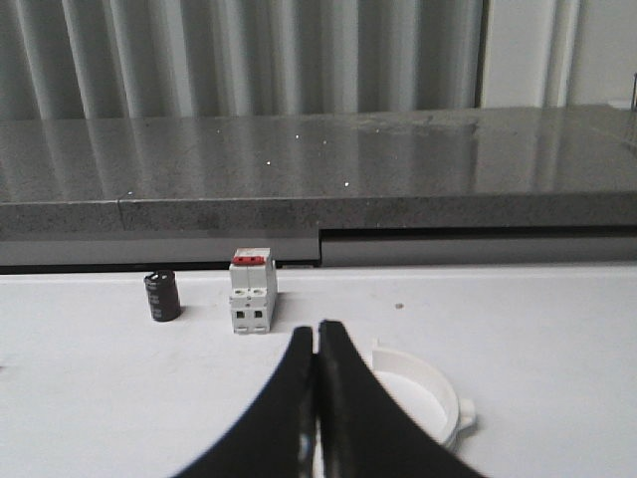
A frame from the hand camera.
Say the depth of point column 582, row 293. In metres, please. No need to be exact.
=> 0.52 m from the camera.
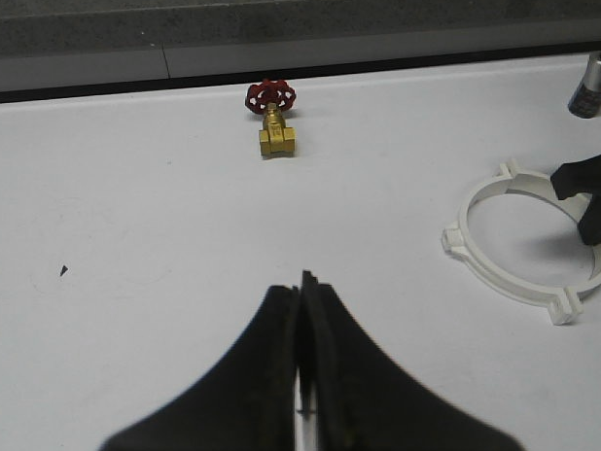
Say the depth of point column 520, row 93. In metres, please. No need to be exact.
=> 0.52 m from the camera.
